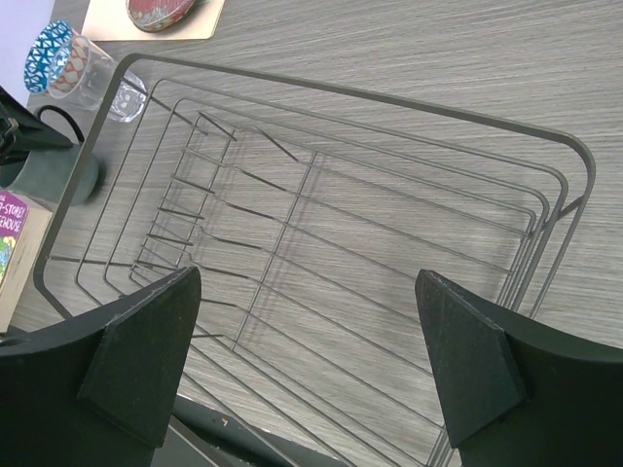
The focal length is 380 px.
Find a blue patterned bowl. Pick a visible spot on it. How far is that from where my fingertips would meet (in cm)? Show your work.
Where the fingertips would meet: at (305, 279), depth ≈ 14.9 cm
Blue patterned bowl: at (56, 33), depth ≈ 57.5 cm
Forward = object depth − fingertip depth = 57.5 − 14.9 = 42.6 cm
Right of the fingertips ≈ -38.8 cm
Down from the fingertips ≈ -32.2 cm
Straight-line distance = √(forward² + right² + down²) = √(42.6² + (-38.8)² + (-32.2)²) = 66.0 cm
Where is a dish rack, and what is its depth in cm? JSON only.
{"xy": [308, 195], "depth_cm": 37.7}
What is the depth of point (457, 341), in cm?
10.7
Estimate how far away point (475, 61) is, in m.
0.326
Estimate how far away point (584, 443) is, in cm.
6.1
